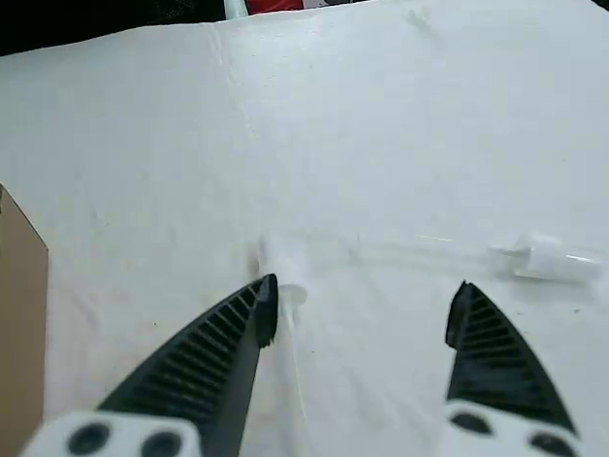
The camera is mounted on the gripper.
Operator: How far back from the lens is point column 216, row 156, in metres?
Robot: roughly 0.305 m
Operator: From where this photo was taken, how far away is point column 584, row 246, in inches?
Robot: roughly 9.9 in
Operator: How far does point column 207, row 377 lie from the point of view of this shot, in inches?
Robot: roughly 3.7 in
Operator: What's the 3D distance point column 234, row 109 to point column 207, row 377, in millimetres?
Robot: roughly 278 mm
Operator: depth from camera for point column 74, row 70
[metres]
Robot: roughly 0.374 m
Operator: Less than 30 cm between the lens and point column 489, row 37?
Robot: no
